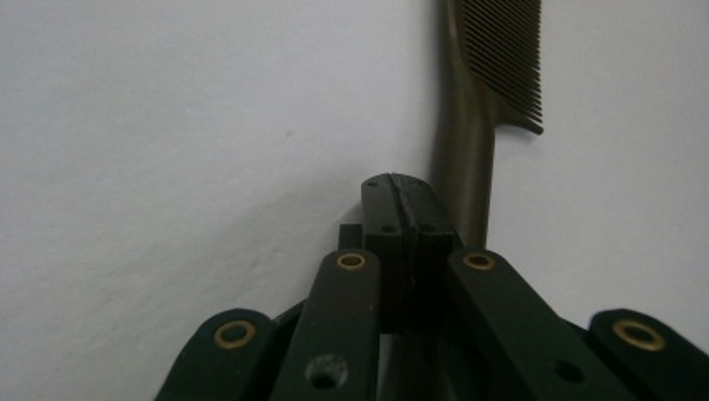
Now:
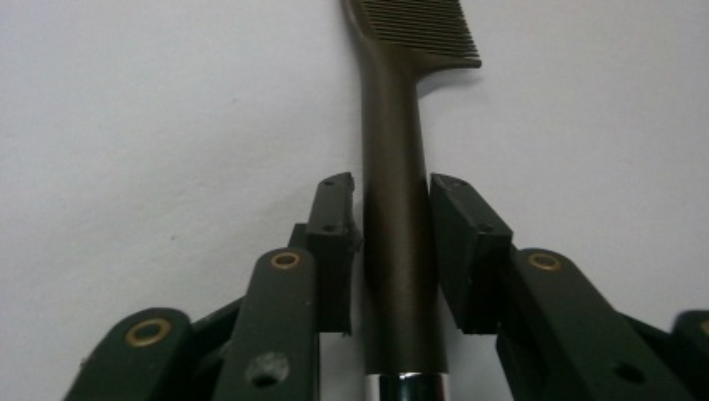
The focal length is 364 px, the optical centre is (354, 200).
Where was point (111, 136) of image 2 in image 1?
[138, 191]
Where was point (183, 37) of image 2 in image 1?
[194, 31]
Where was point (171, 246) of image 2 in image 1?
hidden
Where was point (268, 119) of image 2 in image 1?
[329, 159]
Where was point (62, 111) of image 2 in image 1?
[49, 154]
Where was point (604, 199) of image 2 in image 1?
[609, 230]
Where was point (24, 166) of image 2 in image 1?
[21, 247]
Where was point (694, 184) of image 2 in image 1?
[661, 210]
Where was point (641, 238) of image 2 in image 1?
[631, 261]
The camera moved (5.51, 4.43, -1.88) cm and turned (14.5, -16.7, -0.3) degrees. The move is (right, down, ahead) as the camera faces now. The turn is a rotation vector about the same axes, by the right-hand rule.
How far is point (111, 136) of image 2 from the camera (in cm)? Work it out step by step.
In image 1: (138, 191)
Lens distortion: small
Corrected for the turn = (138, 191) rotated by (-14.5, 16.7, 0.3) degrees = (260, 280)
Shift in x = 260 − 111 = 149 px
Pixels from centre = 260 − 354 = -94 px
Depth = (focal length × move right − pixels from centre × move ahead) / shift = (364 × 5.51 − (-94) × (-1.88)) / 149 = (2005.64 − 176.72) / 149 = 1828.92 / 149 = 12.3 cm
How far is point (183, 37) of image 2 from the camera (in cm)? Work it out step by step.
In image 1: (194, 31)
Lens distortion: small
Corrected for the turn = (194, 31) rotated by (-14.5, 16.7, 0.3) degrees = (317, 141)
Shift in x = 317 − 183 = 134 px
Pixels from centre = 317 − 354 = -37 px
Depth = (focal length × move right − pixels from centre × move ahead) / shift = (364 × 5.51 − (-37) × (-1.88)) / 134 = (2005.64 − 69.56) / 134 = 1936.08 / 134 = 14.4 cm
